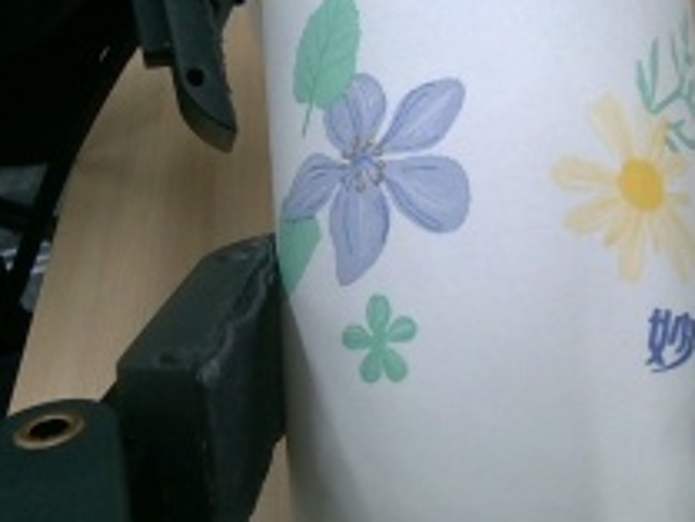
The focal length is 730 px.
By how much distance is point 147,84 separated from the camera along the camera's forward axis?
0.453 meters

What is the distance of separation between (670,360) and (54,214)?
16.23 inches

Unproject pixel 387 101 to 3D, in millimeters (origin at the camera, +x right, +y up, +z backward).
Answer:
(4, 17, -75)

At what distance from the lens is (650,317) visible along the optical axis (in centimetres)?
6.9

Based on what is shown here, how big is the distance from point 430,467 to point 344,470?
0.010 meters

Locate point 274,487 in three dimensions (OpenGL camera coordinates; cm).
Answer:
(-2.3, -7.4, -24.3)

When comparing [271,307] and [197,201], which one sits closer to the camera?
[271,307]

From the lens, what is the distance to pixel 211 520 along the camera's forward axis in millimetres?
69

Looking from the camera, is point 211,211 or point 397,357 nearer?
point 397,357

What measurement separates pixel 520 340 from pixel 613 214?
0.016 m

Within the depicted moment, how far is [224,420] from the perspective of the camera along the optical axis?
7.0 cm

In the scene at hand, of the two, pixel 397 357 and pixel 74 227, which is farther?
pixel 74 227

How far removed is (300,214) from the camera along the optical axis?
82 mm

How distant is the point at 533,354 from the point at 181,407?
3.3cm

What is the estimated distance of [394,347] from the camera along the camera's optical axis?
73 mm

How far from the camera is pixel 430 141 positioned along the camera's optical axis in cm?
7.3

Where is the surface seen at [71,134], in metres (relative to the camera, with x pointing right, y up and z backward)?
(-0.146, 0.068, -0.407)

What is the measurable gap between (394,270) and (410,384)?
11mm

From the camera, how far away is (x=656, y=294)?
70 millimetres

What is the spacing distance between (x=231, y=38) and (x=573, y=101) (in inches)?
16.97

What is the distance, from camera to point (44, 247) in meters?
0.443
